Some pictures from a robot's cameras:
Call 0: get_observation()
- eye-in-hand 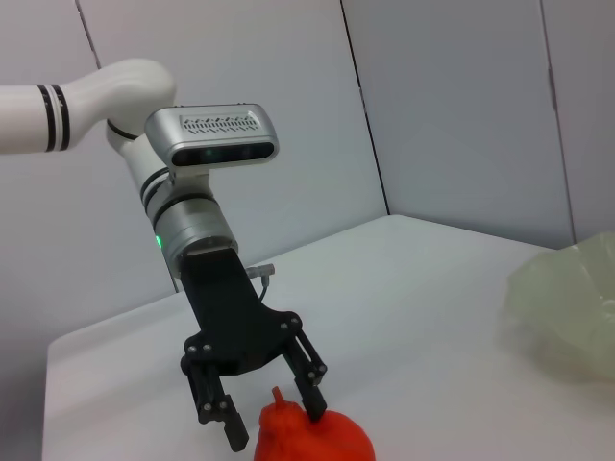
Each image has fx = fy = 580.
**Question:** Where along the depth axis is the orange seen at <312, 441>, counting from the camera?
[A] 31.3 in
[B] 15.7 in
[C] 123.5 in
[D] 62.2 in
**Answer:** B

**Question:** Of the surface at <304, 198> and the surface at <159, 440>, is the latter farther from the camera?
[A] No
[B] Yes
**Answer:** A

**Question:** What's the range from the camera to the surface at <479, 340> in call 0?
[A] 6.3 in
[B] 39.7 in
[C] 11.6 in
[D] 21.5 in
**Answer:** D

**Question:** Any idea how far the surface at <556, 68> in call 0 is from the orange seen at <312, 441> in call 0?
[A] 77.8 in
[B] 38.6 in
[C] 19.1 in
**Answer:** C

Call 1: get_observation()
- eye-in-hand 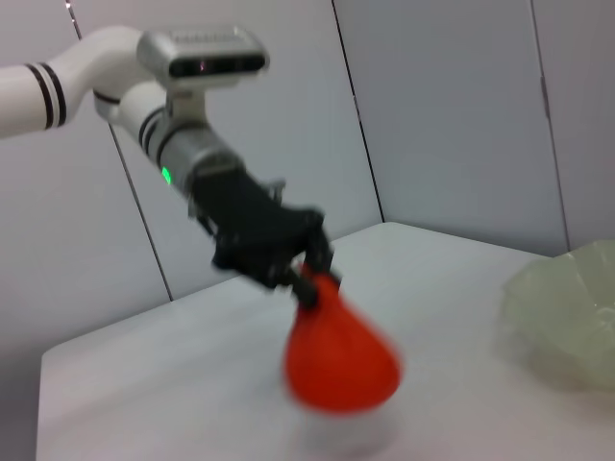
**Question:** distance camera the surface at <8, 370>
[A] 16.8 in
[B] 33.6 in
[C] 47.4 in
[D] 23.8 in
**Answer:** B

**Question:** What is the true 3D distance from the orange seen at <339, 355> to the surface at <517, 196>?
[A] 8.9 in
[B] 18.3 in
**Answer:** B

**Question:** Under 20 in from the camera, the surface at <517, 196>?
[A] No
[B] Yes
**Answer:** A

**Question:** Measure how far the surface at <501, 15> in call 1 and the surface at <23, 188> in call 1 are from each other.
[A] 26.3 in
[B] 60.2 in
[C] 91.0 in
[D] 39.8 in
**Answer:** A

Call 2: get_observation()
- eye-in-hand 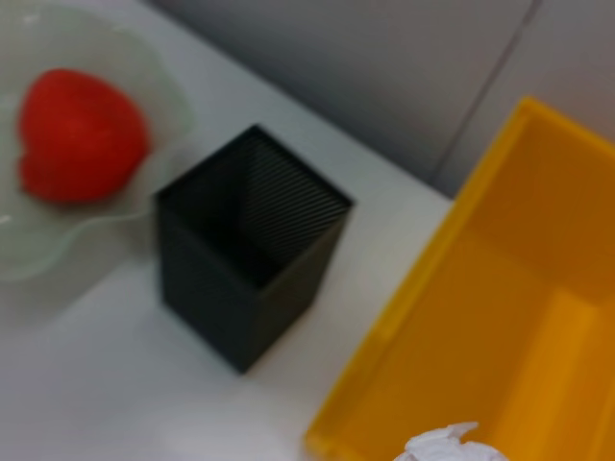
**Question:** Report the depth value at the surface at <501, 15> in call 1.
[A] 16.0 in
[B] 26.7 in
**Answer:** B

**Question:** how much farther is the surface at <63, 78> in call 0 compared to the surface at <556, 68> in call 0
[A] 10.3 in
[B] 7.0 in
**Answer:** B

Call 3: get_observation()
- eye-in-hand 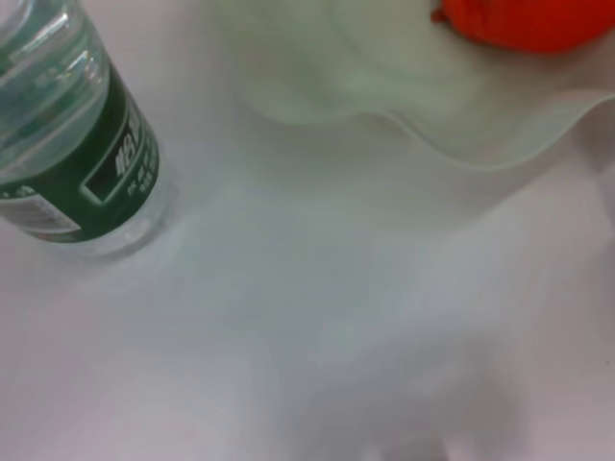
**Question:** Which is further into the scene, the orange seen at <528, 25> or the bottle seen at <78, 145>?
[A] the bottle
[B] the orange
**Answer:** B

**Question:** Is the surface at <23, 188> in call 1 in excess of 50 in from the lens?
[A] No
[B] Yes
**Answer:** A

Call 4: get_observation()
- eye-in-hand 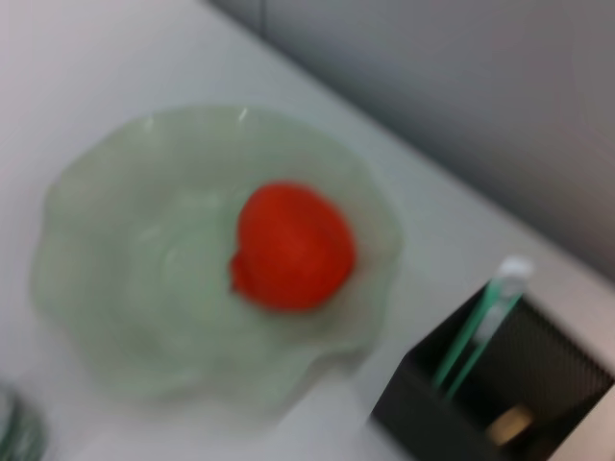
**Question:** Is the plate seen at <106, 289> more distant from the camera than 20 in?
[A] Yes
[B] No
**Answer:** B

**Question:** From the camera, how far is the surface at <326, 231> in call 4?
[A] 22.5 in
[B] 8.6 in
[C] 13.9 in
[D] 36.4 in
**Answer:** C

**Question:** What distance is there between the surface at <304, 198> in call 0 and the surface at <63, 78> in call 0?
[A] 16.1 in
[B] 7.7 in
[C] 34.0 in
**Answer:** A

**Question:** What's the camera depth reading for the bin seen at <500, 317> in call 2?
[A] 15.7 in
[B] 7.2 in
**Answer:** A

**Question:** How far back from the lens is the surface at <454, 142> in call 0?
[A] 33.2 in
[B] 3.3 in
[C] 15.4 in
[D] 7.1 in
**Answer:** A

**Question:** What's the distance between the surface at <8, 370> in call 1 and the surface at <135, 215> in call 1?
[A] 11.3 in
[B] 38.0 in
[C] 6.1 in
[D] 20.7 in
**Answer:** A

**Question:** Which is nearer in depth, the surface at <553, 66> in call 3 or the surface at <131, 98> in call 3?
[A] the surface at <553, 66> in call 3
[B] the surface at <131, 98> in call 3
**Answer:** B

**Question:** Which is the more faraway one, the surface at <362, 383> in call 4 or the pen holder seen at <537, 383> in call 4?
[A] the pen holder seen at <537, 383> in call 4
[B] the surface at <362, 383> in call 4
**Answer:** B

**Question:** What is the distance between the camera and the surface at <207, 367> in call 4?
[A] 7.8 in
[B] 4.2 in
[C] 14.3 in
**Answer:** C

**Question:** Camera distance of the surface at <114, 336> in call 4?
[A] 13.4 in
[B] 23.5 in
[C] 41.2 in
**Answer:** A

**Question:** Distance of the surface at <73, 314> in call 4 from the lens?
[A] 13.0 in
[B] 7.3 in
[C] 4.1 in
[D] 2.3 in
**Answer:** A

